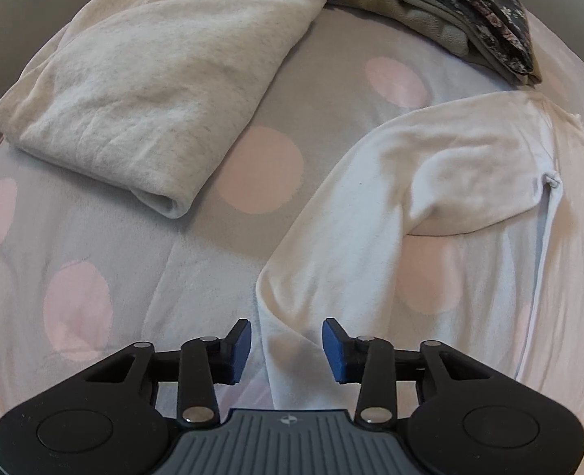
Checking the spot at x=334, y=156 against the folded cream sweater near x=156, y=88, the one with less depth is the folded cream sweater near x=156, y=88.
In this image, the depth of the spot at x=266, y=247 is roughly 201 mm.
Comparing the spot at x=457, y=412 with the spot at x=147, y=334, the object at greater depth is the spot at x=147, y=334.
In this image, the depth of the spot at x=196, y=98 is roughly 172 mm.
